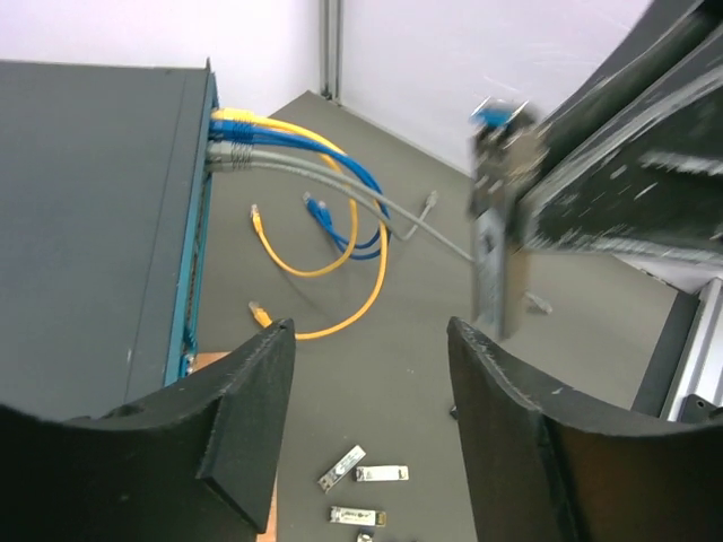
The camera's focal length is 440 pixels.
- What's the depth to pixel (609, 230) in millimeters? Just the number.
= 114
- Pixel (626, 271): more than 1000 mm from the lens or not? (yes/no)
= No.
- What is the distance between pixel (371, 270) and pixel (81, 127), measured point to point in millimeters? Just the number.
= 386
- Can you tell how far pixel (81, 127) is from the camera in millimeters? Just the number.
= 298
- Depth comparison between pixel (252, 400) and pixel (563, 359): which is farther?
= pixel (563, 359)
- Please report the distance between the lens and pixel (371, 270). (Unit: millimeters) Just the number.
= 614
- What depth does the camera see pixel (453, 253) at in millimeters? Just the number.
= 642
